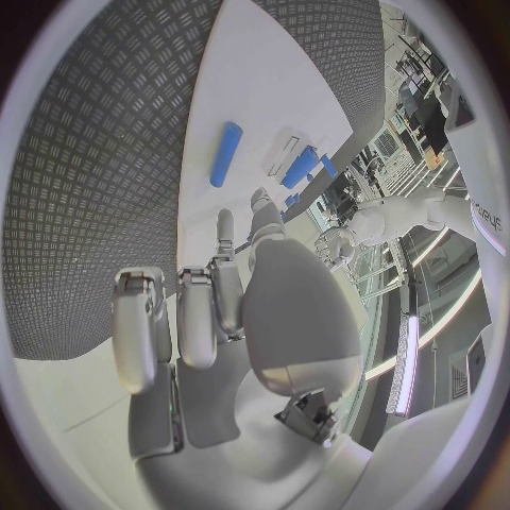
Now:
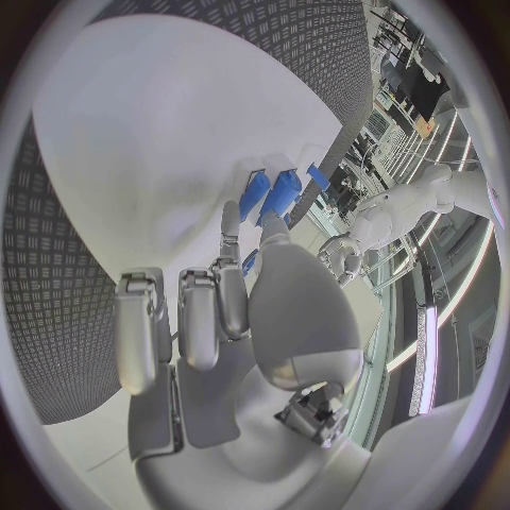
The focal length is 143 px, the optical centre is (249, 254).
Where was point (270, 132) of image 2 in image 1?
[305, 115]
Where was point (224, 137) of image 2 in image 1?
[283, 106]
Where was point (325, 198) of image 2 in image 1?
[326, 201]
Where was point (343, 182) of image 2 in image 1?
[346, 189]
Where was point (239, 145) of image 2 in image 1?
[288, 115]
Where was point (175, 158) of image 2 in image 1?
[258, 104]
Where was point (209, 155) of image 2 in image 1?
[273, 113]
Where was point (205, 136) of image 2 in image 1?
[275, 100]
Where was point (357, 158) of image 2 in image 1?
[362, 168]
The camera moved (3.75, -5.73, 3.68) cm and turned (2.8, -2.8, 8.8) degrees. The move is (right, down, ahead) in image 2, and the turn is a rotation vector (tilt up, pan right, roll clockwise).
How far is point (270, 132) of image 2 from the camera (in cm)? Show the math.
Match in image 1: (305, 115)
Lens distortion: too large to triangulate
Depth by eye ~ 10.5 cm
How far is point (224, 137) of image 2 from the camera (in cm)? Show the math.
Match in image 1: (283, 106)
Lens distortion: too large to triangulate
Depth by eye ~ 8.0 cm
